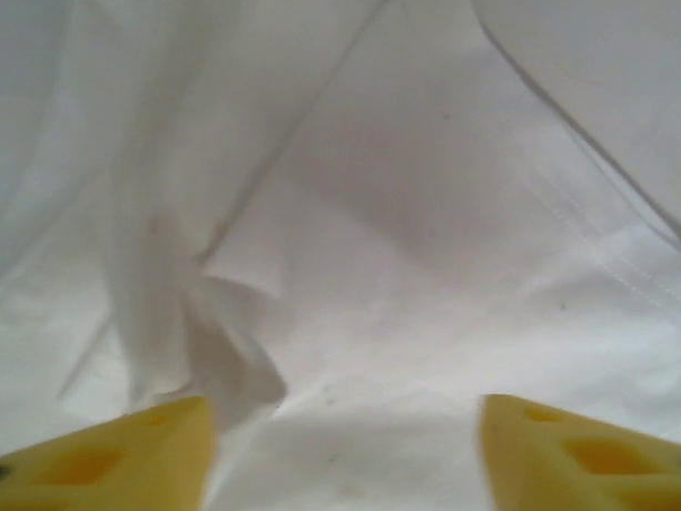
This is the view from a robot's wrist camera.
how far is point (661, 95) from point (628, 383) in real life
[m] Looks like 0.114 m.
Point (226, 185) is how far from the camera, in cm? I'd estimate 13.1 cm.
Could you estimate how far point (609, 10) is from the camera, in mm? It's roughly 138 mm from the lens.
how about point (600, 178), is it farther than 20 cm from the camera No.
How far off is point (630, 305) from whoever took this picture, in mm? Roughly 172 mm.
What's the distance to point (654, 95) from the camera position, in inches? It's 5.9 in away.
